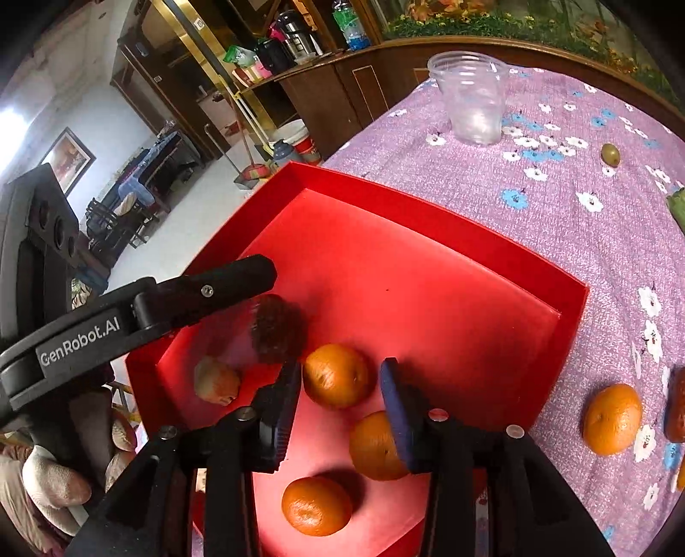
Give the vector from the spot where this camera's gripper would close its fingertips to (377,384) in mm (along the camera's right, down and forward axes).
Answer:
(20, 11, 4)

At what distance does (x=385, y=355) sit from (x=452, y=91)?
22.7cm

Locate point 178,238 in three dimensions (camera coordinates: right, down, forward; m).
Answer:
(-1.559, -0.560, 2.178)

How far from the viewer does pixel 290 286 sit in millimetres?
182

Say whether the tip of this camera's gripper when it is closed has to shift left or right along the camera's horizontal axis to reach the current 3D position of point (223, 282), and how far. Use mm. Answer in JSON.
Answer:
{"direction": "left", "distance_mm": 51}

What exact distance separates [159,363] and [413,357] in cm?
22.0

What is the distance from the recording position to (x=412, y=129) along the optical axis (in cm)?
23.8

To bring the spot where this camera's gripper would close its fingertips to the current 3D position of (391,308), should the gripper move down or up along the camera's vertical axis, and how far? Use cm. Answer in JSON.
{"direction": "up", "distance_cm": 2.9}

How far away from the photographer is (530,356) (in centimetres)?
10.9

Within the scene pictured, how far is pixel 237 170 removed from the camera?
228.2cm

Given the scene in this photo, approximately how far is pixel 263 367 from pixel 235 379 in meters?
0.02

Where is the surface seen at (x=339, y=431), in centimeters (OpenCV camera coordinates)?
(0.1, 7.3, 12.8)

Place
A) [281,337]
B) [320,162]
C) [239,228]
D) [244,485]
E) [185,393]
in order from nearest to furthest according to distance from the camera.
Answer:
[244,485] < [281,337] < [185,393] < [239,228] < [320,162]

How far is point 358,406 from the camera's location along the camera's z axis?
0.429 feet

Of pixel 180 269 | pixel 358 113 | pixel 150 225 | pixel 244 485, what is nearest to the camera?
pixel 244 485

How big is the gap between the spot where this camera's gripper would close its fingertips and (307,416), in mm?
38

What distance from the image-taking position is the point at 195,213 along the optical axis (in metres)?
2.26

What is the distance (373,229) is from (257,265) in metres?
0.09

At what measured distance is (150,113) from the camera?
2.60 meters

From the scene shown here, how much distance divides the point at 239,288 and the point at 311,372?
5.0 centimetres

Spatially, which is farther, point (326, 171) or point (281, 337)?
point (326, 171)

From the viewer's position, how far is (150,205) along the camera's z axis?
2.51 metres

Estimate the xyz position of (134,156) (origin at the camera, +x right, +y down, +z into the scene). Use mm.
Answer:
(-3327, -2268, 2862)

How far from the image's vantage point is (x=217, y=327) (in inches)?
7.48

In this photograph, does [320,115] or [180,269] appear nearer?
[320,115]

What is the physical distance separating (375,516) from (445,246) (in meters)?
0.16

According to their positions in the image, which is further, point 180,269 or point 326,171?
point 180,269
